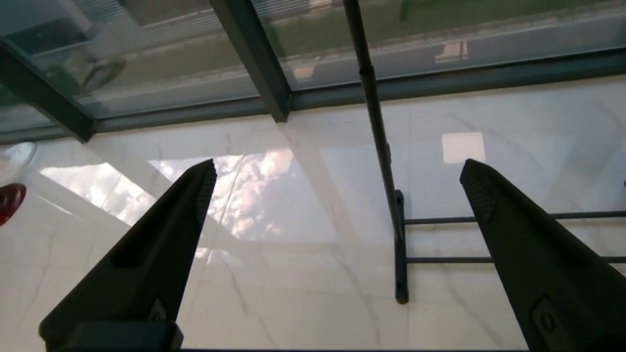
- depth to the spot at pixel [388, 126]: 138 centimeters
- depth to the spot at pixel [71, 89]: 179 centimeters
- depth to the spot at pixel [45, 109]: 177 centimeters
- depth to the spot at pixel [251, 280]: 119 centimeters
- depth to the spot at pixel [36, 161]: 206 centimeters
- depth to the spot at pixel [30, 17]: 144 centimeters
